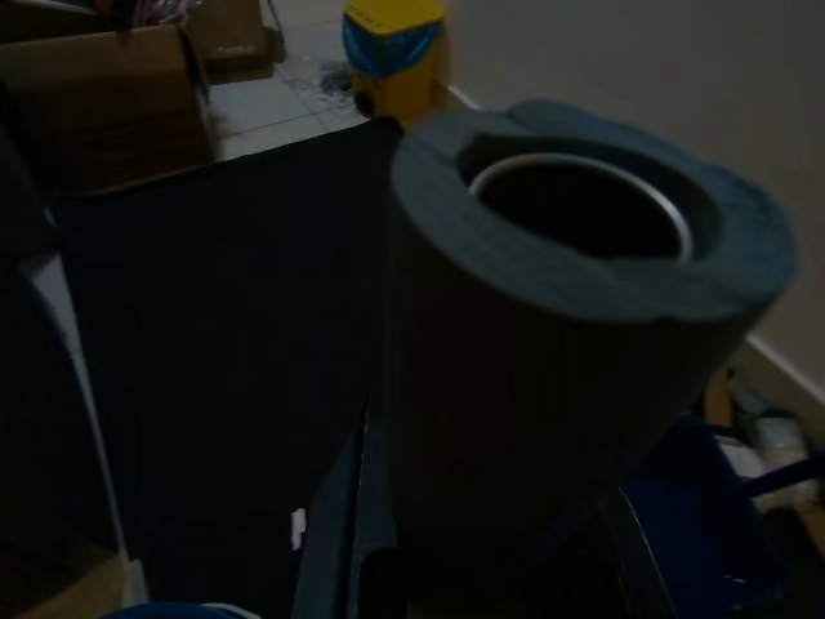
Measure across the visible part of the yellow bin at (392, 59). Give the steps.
True size ≈ 21.5 cm
Opposite edges: (348, 59), (435, 59)
Size in the image = 435 - 348 = 87 px
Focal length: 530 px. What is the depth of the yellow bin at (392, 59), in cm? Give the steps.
Distance = focal length * true size / size in the image = 530 * 21.5 / 87 = 131.0 cm
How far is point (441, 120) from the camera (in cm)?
5.8
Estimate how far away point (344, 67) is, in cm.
148.7
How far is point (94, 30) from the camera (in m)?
0.993
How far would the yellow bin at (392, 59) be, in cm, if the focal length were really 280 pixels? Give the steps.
Distance = focal length * true size / size in the image = 280 * 21.5 / 87 = 69.2 cm
